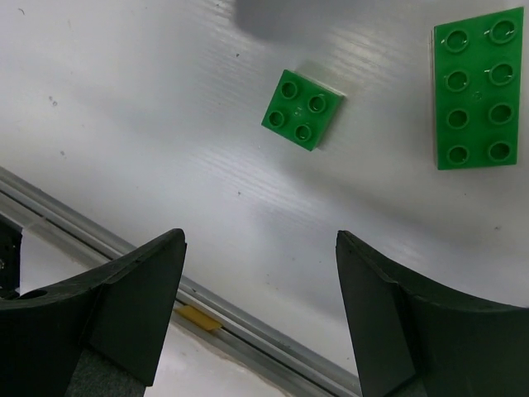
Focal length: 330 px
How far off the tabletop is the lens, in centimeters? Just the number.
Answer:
18.5
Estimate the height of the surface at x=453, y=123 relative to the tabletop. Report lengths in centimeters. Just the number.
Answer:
2.1
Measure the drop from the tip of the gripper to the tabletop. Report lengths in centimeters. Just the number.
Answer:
5.9
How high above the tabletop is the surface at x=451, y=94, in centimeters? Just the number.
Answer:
2.0
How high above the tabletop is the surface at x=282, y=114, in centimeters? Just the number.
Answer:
2.3
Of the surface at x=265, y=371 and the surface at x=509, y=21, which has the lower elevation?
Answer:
surface at x=265, y=371
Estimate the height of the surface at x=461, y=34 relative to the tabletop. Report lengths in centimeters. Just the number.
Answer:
1.9
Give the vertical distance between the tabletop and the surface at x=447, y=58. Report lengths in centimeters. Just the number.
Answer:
2.0
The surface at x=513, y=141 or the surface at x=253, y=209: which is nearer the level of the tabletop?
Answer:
surface at x=253, y=209
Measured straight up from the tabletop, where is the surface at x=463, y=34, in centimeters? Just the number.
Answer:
2.0
